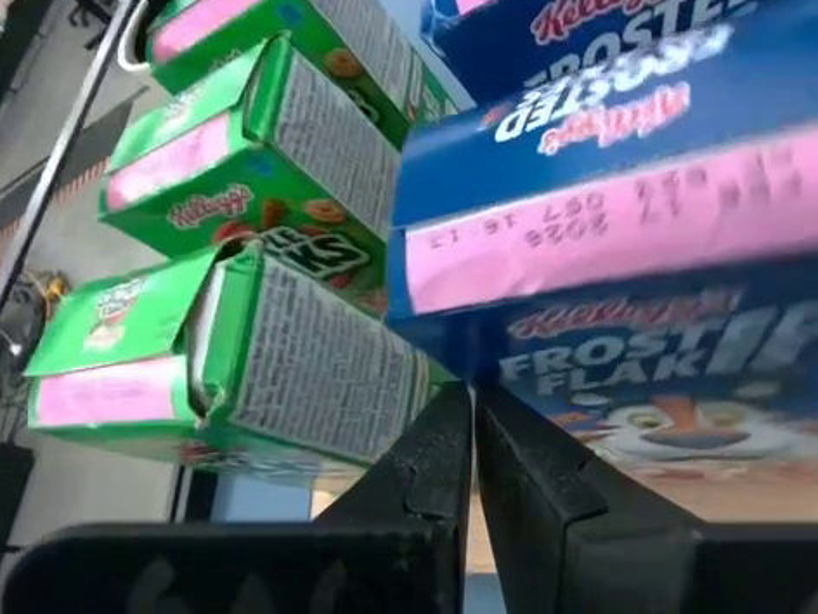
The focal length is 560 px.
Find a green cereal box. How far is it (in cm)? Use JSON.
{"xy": [210, 365], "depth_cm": 10.6}
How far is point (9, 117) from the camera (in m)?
4.523
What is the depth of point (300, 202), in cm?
15.8
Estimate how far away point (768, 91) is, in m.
0.065
